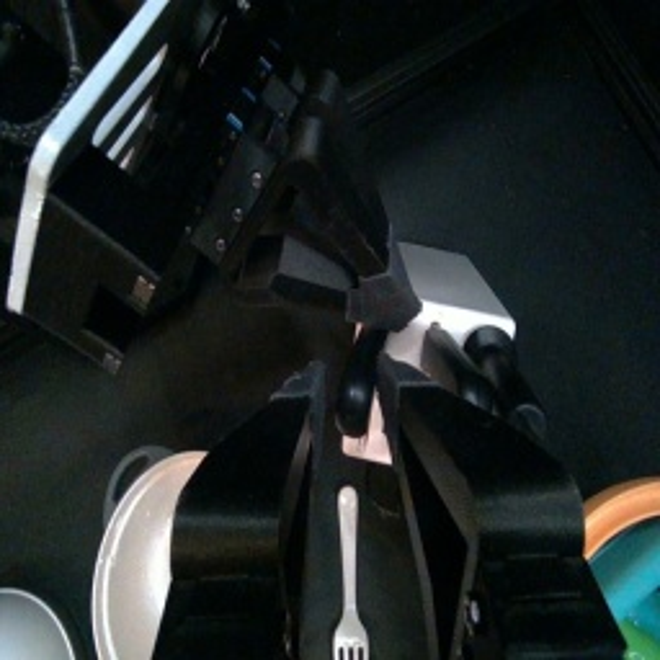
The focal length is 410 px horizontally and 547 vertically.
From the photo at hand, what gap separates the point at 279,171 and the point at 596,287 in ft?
1.045

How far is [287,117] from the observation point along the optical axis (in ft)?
0.425

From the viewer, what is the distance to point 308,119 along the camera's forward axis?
4.88 inches

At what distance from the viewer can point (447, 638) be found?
0.322ft

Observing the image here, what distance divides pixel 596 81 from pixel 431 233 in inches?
8.14

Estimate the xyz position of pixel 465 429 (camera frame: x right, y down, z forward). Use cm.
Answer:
(3.0, 1.7, 9.2)

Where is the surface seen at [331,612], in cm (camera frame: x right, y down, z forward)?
(-0.1, 14.9, 28.2)

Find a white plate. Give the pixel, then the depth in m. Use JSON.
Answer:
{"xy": [153, 529], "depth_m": 0.281}

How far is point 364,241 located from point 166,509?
22.6 centimetres

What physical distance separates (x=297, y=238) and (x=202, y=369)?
20.6 centimetres

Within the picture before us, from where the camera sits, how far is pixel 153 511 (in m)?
0.277

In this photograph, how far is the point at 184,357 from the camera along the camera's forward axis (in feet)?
1.090

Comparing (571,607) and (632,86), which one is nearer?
(571,607)

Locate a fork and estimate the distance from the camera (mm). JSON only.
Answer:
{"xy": [351, 555], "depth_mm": 289}

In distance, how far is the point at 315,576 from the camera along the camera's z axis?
0.946 ft

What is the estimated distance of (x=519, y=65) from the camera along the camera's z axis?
15.47 inches

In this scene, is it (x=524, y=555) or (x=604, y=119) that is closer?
(x=524, y=555)

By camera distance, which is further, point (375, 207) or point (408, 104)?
point (408, 104)

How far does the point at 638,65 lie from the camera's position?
368 millimetres
